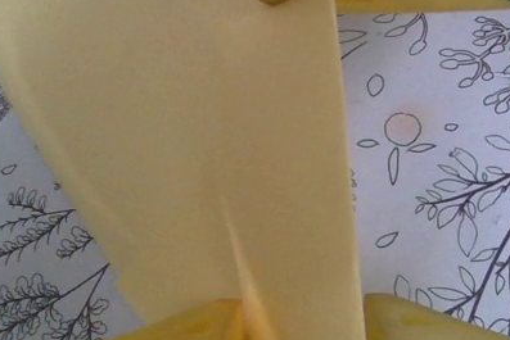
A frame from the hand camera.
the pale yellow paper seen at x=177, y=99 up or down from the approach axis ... up
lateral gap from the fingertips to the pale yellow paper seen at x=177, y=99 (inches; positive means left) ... +1.2
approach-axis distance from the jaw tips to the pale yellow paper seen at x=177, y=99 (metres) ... 0.040
